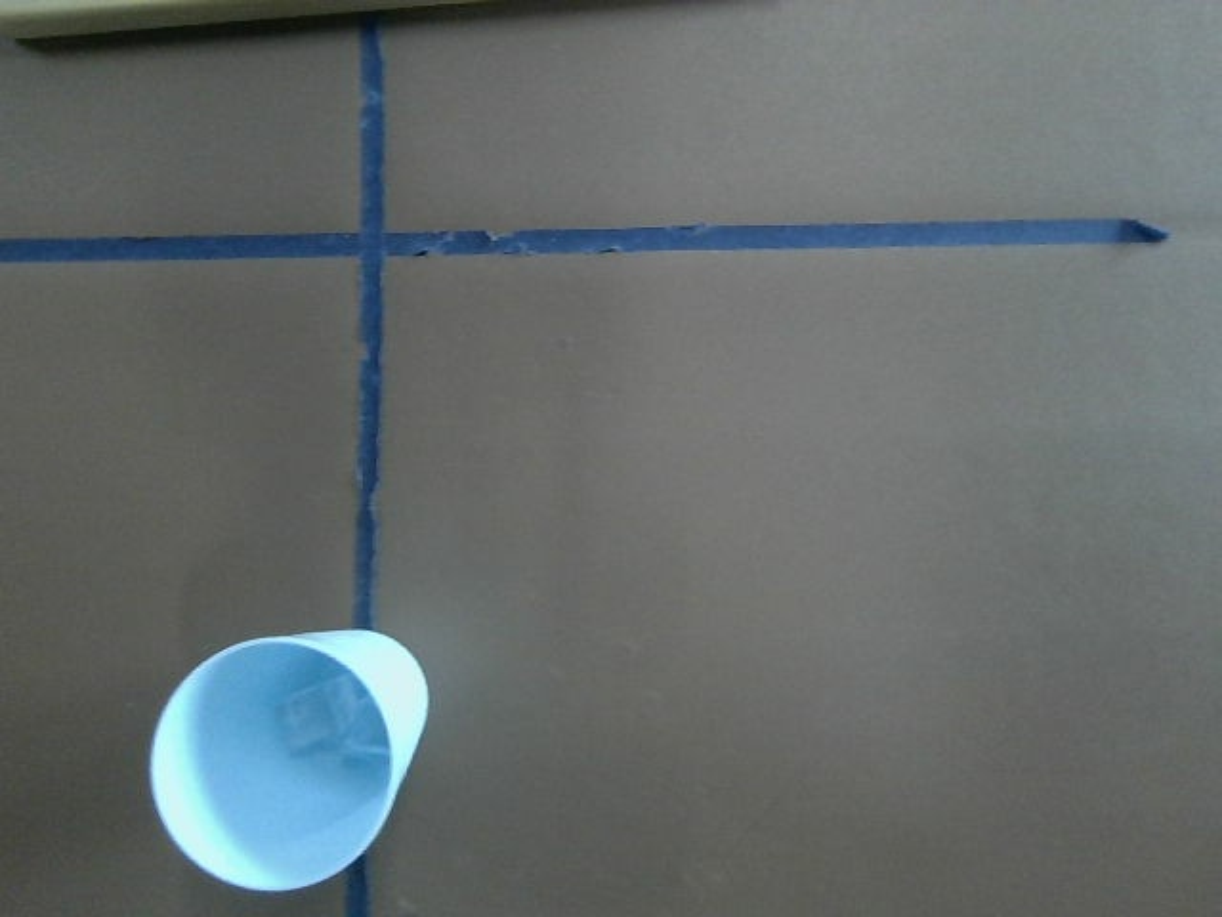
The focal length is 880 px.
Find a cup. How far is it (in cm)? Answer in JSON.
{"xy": [287, 740], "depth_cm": 34.3}
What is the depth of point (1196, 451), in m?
0.350
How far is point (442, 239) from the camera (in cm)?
36.1
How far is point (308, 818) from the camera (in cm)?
31.3
